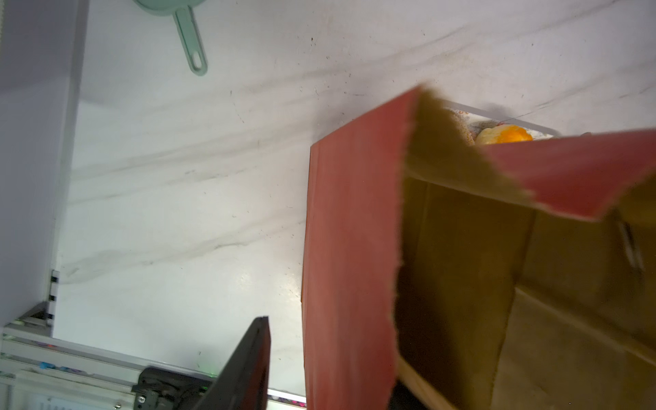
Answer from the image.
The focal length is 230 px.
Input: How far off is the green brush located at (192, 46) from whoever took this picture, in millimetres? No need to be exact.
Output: 310 mm
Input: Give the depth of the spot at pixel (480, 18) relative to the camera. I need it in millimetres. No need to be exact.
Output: 315 mm
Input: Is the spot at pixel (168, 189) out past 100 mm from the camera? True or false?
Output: True
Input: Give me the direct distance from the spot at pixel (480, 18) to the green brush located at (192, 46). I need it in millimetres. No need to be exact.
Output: 395 mm
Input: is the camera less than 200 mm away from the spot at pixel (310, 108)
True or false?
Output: False
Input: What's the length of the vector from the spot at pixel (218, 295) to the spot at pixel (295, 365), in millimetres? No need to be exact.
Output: 156 mm
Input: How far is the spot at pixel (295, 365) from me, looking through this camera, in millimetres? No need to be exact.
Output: 358 mm
